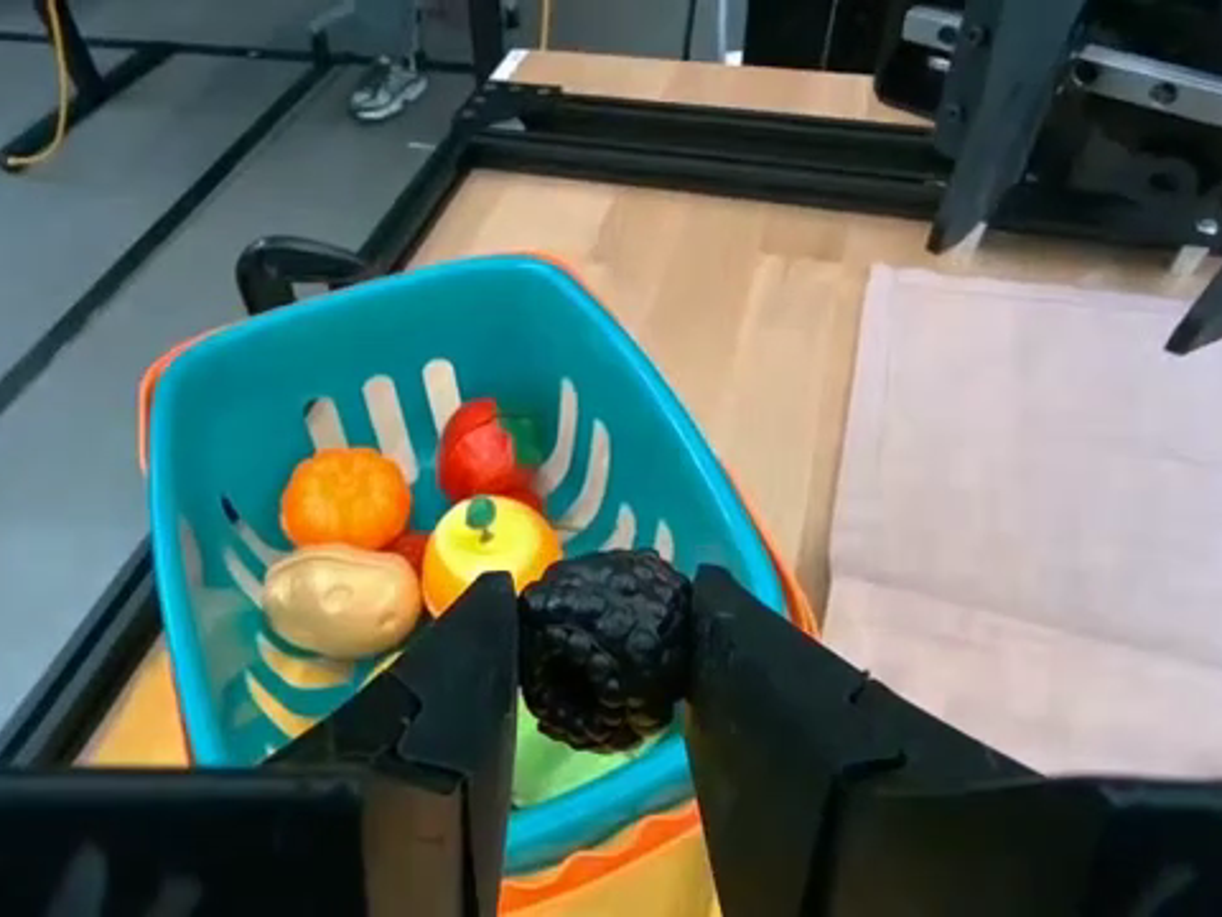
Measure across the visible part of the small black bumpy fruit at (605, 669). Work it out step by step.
Physical span ≈ 2.3 cm
Edges: (605, 554), (605, 750)
Span in the image = 750 - 554 = 196 px
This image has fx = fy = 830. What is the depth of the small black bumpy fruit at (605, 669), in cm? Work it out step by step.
Distance from the camera = focal length × physical span / span in the image = 830 × 2.3 / 196 = 9.7 cm
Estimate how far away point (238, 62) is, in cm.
256.1
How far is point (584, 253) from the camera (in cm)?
47.9
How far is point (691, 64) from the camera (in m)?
0.60
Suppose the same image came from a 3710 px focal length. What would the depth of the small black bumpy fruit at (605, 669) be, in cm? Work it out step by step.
Distance from the camera = focal length × physical span / span in the image = 3710 × 2.3 / 196 = 43.5 cm
